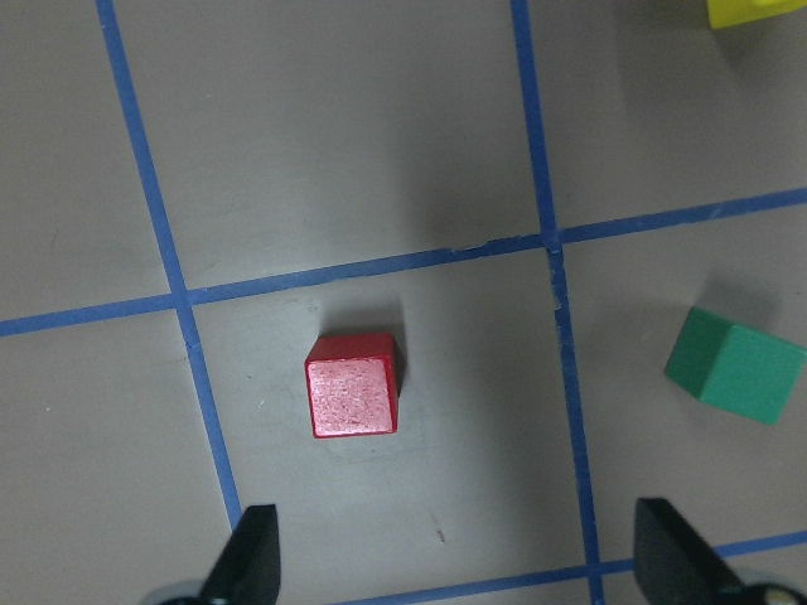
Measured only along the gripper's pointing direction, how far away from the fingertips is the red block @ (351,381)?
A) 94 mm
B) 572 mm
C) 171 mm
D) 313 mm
C
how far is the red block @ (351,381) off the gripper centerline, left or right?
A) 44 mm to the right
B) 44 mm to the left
B
